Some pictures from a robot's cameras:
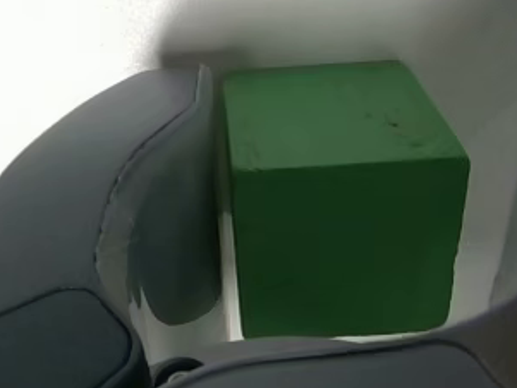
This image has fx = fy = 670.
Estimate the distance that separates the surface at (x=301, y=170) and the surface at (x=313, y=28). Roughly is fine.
4 cm
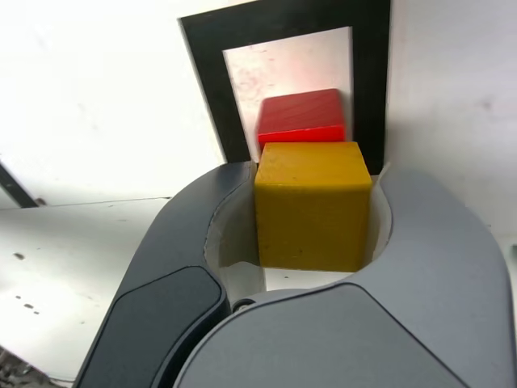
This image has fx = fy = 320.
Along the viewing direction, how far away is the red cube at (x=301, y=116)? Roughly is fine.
15 cm
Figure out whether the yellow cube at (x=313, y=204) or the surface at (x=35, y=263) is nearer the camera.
the yellow cube at (x=313, y=204)
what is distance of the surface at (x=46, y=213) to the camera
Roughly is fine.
26 cm
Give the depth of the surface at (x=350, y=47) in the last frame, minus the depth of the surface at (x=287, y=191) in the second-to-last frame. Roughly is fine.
4 cm
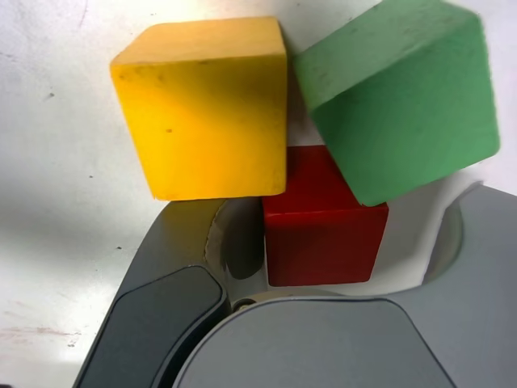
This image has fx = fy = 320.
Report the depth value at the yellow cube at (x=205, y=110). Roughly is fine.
8 cm
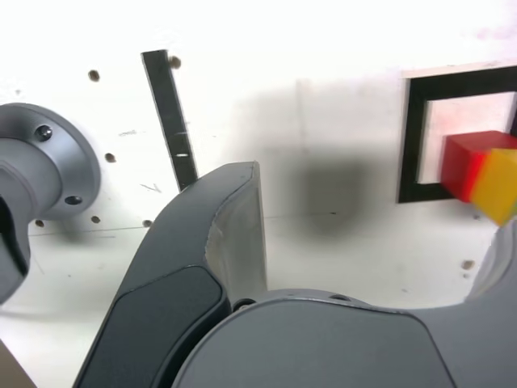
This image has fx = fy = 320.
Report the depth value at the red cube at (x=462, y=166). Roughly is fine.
23 cm
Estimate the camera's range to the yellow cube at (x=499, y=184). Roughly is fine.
20 cm
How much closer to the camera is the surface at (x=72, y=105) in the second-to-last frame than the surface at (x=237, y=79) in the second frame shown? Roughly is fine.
5 cm
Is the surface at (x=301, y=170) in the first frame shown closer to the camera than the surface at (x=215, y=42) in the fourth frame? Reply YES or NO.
YES
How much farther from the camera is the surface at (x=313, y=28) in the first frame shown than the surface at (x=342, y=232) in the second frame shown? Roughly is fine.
3 cm
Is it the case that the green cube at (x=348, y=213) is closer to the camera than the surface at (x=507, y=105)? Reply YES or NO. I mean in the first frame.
YES
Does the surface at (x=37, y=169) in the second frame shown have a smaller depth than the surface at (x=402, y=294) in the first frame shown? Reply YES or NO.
NO
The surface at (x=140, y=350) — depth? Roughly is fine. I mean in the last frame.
6 cm
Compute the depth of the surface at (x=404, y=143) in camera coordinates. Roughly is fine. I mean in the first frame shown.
11 cm
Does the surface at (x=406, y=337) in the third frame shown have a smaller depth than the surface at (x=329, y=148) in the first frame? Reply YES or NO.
YES
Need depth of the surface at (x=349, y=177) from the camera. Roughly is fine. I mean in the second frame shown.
11 cm
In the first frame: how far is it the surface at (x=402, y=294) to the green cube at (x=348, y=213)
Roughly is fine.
2 cm
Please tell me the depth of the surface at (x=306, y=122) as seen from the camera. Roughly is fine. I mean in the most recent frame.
25 cm
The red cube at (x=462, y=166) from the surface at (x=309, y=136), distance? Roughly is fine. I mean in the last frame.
11 cm
